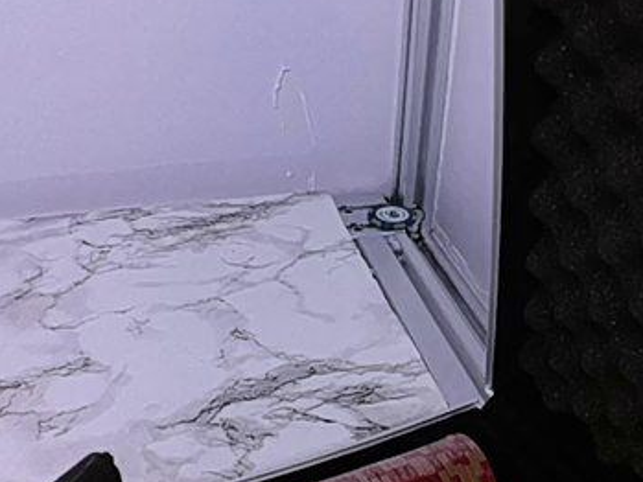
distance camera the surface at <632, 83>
roughly 0.149 m
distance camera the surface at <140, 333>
roughly 0.351 m
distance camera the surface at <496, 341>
roughly 0.246 m
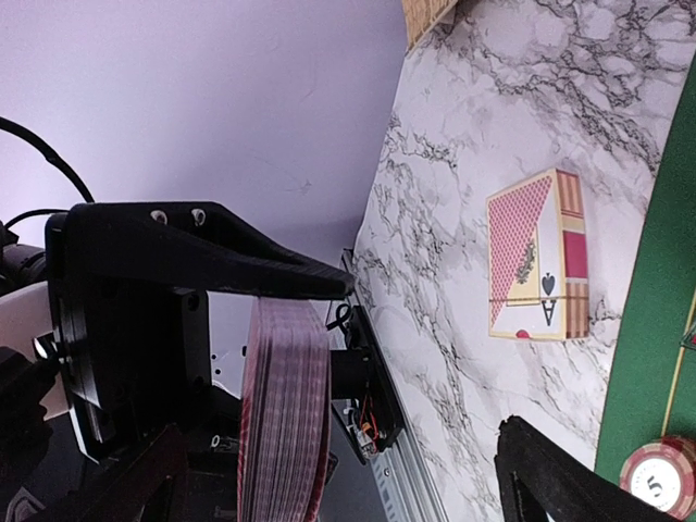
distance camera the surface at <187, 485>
roughly 0.091 m
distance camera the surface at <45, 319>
roughly 0.105 m
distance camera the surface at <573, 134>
roughly 0.179 m
